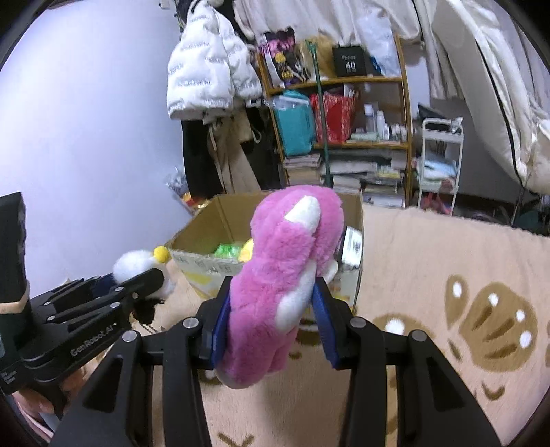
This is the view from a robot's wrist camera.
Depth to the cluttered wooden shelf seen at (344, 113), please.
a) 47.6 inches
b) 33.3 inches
b)
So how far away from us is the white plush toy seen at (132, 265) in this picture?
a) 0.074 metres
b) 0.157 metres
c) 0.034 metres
b)
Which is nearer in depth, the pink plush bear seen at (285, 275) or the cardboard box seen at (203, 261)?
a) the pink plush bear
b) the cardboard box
a)
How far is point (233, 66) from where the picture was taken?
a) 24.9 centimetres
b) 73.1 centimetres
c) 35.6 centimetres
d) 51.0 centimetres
b)
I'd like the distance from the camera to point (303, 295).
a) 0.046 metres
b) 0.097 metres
b)
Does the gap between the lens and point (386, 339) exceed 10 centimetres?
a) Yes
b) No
b)
